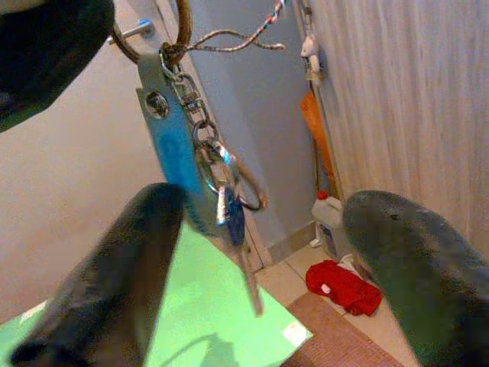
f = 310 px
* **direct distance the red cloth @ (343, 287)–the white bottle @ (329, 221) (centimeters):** 22
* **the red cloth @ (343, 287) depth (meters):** 1.01
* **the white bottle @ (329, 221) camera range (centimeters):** 106
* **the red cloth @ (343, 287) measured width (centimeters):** 12
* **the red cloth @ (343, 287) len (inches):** 10
